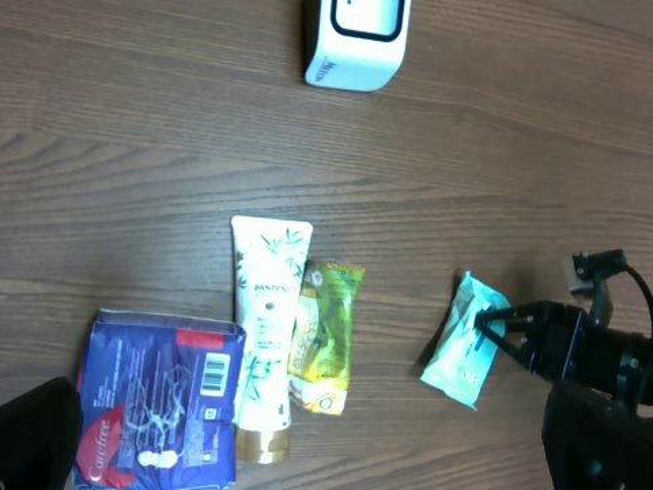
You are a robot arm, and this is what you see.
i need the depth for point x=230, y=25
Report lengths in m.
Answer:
It's roughly 0.431 m from the lens.
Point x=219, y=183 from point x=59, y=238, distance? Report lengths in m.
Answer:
Approximately 0.146 m.
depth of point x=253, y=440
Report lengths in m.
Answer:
It's roughly 0.366 m from the lens.
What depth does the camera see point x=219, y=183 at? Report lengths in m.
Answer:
The camera is 0.414 m from point x=219, y=183.
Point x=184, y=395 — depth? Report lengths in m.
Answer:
Approximately 0.334 m.
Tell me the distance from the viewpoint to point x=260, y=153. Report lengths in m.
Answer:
Around 0.431 m.
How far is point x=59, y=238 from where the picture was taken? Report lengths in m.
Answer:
Depth: 0.363 m.
